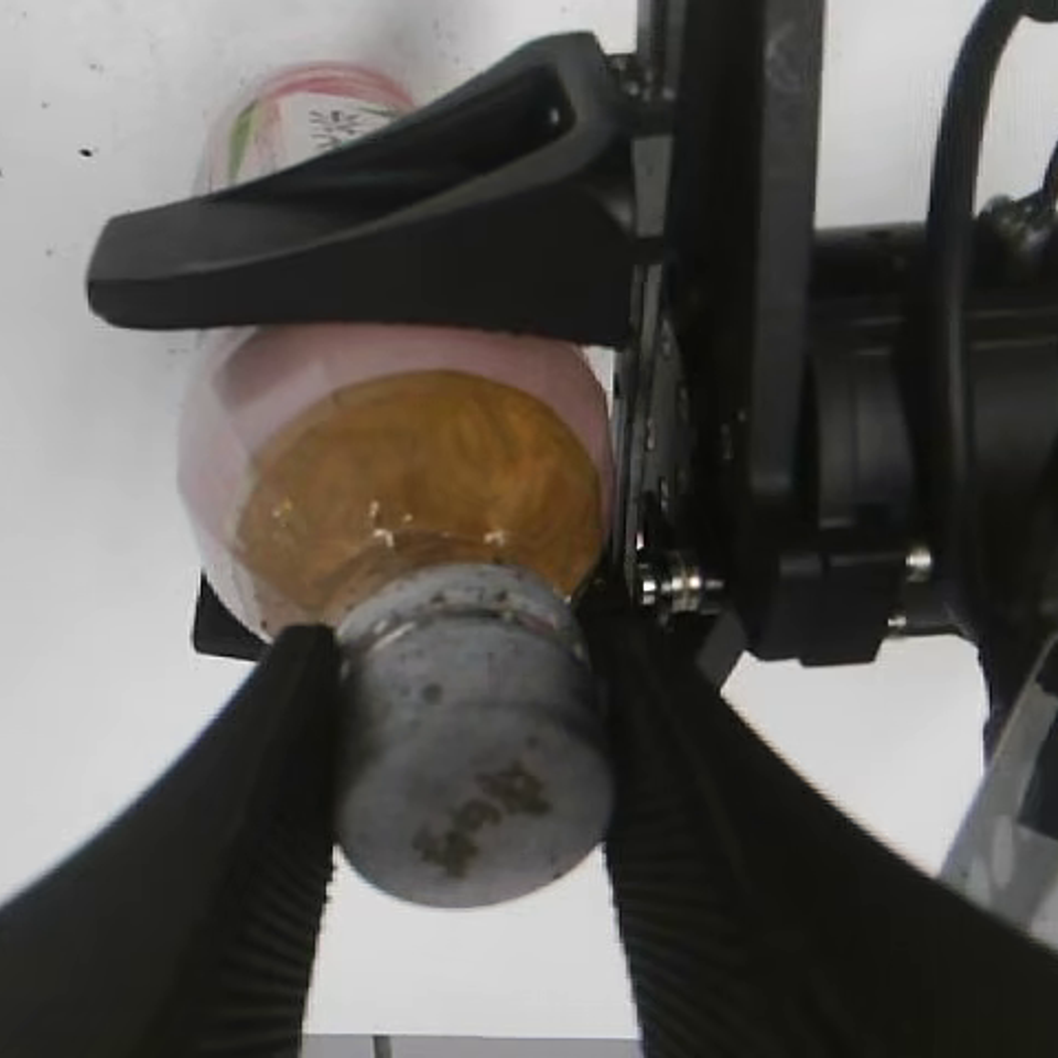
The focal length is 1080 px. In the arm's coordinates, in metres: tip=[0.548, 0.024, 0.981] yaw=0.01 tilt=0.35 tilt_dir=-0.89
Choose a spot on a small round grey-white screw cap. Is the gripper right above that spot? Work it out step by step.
Small round grey-white screw cap: pixel (466, 761)
Where the gripper would land: (477, 716)
Offset right in the image ≈ -0.005 m
Offset up in the image ≈ 0.012 m (as if seen from straight overhead; perspective puts the point's pixel below the landing spot)
Image right, in the arm's axes = (cos(yaw), sin(yaw)) = (cos(0.01), sin(0.01)) = (1.000, 0.010)
Image up, in the arm's axes = (-sin(yaw), cos(yaw)) = (-0.010, 1.000)
Move = offset right × image right + offset up × image up = -0.005 × (1.000, 0.010) + 0.012 × (-0.010, 1.000) = (-0.005, 0.012) m
Goal = tip + move = (0.548, 0.024) + (-0.005, 0.012) = (0.543, 0.036) m
Distance to move = √((-0.005)² + 0.012²) = 0.013 m
Lined up (within 0.02 m)? 0.013 < 0.02, so yes
